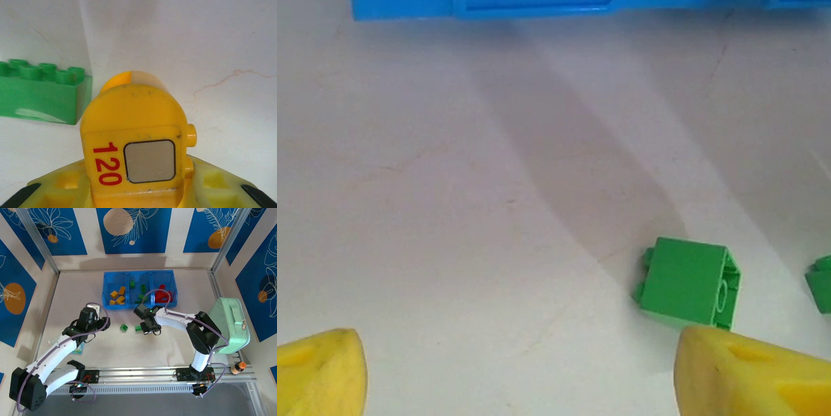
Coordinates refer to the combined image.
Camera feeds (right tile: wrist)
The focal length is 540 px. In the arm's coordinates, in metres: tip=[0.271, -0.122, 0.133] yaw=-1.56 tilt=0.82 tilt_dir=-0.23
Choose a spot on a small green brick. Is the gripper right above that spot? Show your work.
Small green brick: pixel (690, 283)
Going straight down, the gripper lands at: (442, 352)
Error right in the image ≈ 0.093 m
Error up in the image ≈ 0.025 m
Image right, in the arm's axes = (cos(yaw), sin(yaw)) = (cos(-1.56), sin(-1.56)) = (0.011, -1.000)
Image up, in the arm's axes = (-sin(yaw), cos(yaw)) = (1.000, 0.011)
Move = error right · image right + error up · image up = 0.093 · (0.011, -1.000) + 0.025 · (1.000, 0.011) = (0.026, -0.093) m
New position = tip + move = (0.271, -0.122) + (0.026, -0.093) = (0.297, -0.215) m
Length of the move = √(0.026² + (-0.093)²) = 0.097 m
Lined up (within 0.02 m)? 0.097 ≥ 0.02, so no
